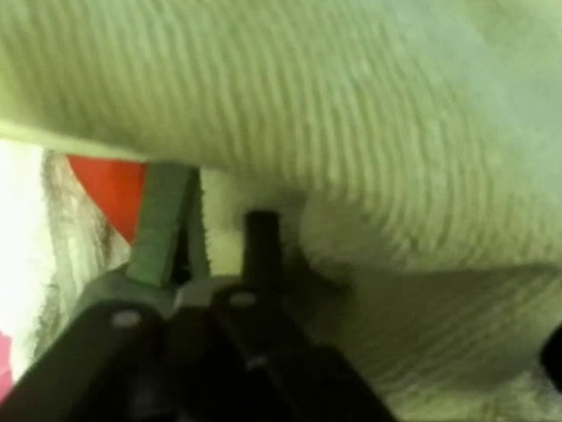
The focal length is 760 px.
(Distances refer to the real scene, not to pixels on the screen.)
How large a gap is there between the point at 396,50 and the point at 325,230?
3.2 cm

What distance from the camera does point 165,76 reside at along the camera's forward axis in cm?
11.3

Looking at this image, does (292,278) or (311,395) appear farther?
(292,278)

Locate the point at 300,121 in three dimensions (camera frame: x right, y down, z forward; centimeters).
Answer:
(0.3, -1.4, 11.6)

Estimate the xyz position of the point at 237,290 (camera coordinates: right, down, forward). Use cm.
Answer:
(-0.7, 1.3, 12.7)

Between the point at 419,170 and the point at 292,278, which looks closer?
the point at 419,170

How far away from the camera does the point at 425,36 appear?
120 millimetres

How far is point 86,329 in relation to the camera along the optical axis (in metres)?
0.114

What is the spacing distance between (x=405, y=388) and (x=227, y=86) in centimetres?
6.5

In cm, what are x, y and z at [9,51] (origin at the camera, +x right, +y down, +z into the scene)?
(-4.1, -2.4, 11.2)

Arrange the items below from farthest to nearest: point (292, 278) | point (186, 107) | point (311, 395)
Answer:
point (292, 278), point (186, 107), point (311, 395)

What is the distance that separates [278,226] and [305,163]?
0.036m

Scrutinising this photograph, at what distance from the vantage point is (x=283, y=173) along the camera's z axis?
12.2cm

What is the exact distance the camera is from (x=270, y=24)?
113mm

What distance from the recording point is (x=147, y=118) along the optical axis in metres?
0.117

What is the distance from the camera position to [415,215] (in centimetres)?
12.0

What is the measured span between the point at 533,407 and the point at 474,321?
2.2 cm

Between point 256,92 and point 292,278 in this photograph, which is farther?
point 292,278

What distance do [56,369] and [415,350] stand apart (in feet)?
0.211

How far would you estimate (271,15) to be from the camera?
0.372ft

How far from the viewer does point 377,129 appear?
0.383ft

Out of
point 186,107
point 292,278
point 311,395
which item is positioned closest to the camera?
point 311,395
